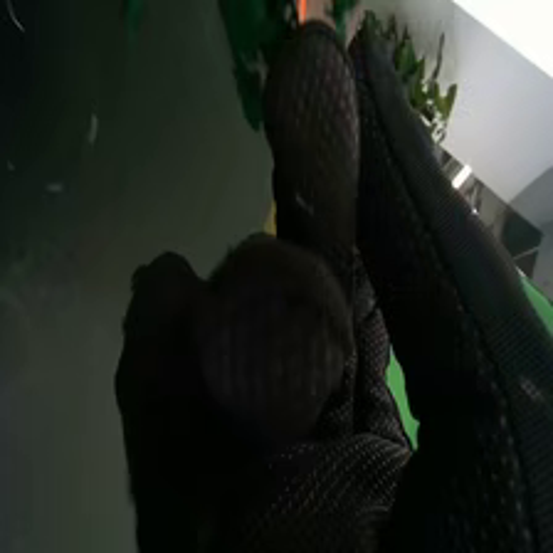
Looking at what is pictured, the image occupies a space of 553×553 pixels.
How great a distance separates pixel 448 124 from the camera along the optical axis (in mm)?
3045

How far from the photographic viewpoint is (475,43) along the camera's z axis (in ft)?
8.36

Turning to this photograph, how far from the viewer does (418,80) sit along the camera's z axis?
9.137ft

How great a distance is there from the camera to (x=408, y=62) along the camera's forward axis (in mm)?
2716

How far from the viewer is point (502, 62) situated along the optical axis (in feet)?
8.37

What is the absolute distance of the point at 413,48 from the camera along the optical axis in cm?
273.6
